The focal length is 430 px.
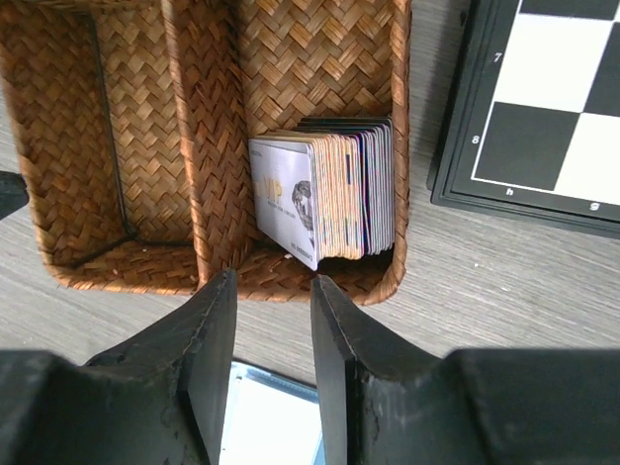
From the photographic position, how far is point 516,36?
7.33 inches

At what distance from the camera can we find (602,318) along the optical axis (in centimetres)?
25.1

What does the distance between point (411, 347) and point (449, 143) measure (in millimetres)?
144

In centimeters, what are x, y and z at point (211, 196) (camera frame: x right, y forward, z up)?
(-5.0, 21.1, 1.8)

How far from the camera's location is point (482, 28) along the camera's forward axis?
0.615ft

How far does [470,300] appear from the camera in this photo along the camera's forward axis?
0.263 meters

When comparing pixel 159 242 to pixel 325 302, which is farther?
pixel 159 242

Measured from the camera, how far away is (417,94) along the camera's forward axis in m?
0.236

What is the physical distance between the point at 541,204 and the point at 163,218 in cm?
22.3

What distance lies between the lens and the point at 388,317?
277mm

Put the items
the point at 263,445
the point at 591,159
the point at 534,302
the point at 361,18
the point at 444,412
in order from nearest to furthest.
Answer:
the point at 444,412 → the point at 591,159 → the point at 361,18 → the point at 534,302 → the point at 263,445

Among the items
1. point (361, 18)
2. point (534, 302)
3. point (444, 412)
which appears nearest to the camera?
point (444, 412)

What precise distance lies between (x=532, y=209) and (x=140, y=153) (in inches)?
9.15

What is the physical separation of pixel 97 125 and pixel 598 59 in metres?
0.272

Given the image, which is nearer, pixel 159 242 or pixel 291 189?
pixel 291 189

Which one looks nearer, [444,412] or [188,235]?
[444,412]

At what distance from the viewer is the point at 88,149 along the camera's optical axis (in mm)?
263

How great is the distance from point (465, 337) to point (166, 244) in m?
0.204

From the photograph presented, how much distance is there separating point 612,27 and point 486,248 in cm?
12.0

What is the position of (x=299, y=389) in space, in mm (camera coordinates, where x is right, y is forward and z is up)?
(-8, 303, -111)

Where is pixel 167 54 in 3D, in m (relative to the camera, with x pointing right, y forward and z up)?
(-0.087, 0.255, 0.109)

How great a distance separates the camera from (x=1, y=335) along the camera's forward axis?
0.359 m

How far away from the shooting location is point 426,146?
0.243 metres
